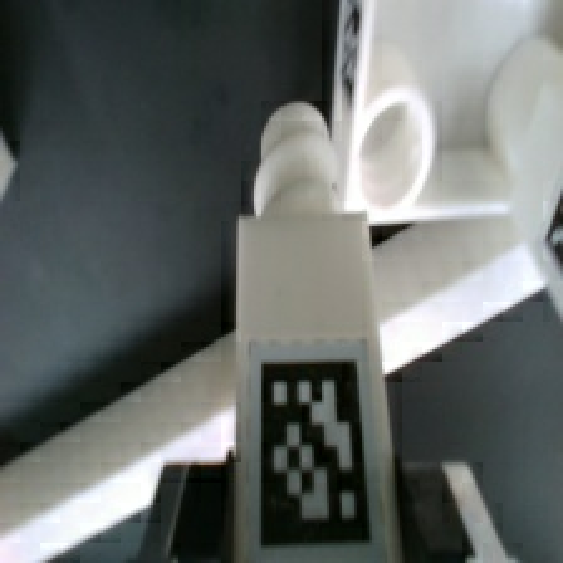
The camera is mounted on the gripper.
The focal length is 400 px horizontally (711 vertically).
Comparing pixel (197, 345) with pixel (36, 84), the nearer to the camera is pixel (36, 84).
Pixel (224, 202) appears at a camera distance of 18.5 centimeters.
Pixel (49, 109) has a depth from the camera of 16.1 centimeters.
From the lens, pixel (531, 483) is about 29.9 centimeters away.
